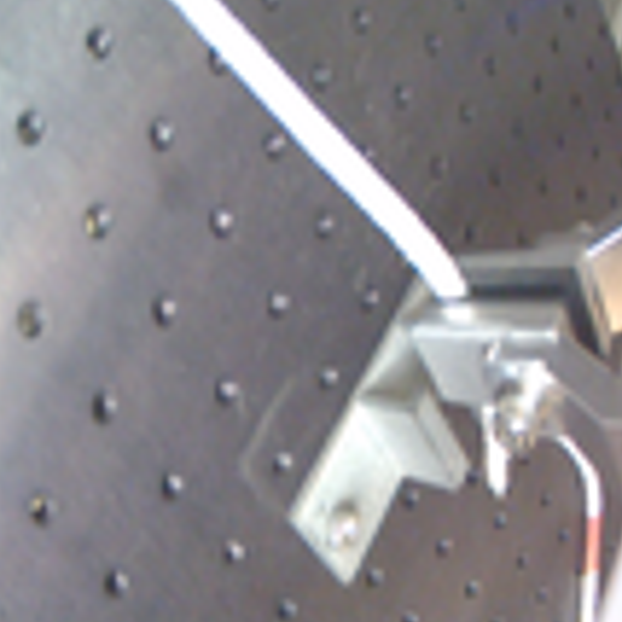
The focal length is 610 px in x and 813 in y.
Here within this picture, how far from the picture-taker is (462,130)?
0.731 ft

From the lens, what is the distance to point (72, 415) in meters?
0.140

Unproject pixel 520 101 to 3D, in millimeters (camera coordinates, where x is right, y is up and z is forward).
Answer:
(90, 68, 247)

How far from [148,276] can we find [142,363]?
1.7cm

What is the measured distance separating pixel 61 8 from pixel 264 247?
7.4 cm

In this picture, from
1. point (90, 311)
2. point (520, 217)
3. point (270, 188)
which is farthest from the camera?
point (520, 217)

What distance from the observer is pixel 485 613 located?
233 millimetres

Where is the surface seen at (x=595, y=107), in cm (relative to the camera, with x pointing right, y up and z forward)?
(14.8, 8.0, 28.8)

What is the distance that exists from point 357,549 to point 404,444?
0.030 metres

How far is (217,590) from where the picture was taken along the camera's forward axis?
163 mm

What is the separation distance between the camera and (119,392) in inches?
5.78

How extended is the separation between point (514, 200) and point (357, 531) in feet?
0.407

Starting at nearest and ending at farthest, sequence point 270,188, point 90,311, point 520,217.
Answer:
1. point 90,311
2. point 270,188
3. point 520,217

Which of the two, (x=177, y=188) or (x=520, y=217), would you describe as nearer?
(x=177, y=188)

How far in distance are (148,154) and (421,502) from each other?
0.422ft

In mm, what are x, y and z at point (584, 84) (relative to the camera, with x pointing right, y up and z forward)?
(138, 87, 282)

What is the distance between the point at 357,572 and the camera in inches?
7.59

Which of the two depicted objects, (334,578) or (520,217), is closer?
(334,578)

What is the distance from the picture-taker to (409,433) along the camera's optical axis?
178 millimetres

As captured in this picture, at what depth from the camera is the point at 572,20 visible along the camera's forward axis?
27.7 cm

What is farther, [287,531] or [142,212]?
[287,531]

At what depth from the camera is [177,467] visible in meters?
0.156

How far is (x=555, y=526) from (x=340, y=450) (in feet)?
0.455
